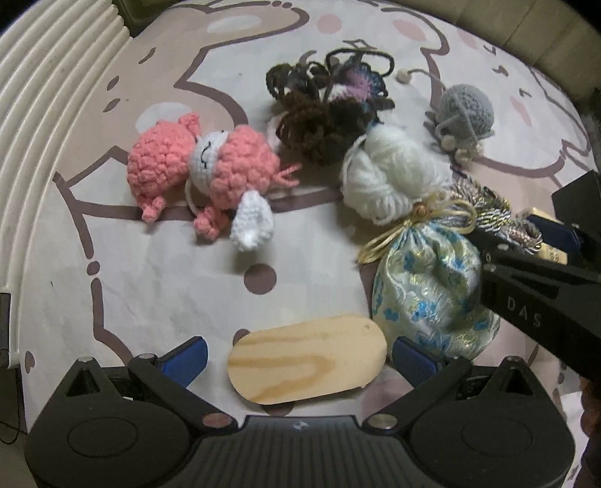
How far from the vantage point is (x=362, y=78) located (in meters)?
0.158

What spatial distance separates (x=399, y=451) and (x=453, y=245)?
0.444 feet

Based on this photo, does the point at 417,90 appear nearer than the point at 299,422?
No

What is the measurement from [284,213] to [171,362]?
0.408ft

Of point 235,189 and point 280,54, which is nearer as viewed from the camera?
point 235,189

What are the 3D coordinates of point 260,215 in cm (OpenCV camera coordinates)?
(-2.3, -3.5, 16.2)

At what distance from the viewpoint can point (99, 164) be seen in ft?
0.665

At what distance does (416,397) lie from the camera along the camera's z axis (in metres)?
0.070

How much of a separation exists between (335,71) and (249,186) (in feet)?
0.342

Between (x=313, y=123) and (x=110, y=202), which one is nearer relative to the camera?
(x=313, y=123)

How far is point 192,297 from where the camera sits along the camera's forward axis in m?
0.184

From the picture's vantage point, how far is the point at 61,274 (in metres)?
0.191

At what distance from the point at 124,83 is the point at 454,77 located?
0.367 metres

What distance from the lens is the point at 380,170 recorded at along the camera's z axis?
0.510 ft

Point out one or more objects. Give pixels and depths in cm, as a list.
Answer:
- bobbly pink crochet doll (199,169): 15.1 cm
- brocade pouch (432,285): 15.4 cm

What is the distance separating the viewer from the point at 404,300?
15.5 cm

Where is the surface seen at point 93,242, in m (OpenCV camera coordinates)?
(-0.178, -0.029, 0.193)

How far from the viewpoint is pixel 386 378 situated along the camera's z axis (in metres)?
0.166
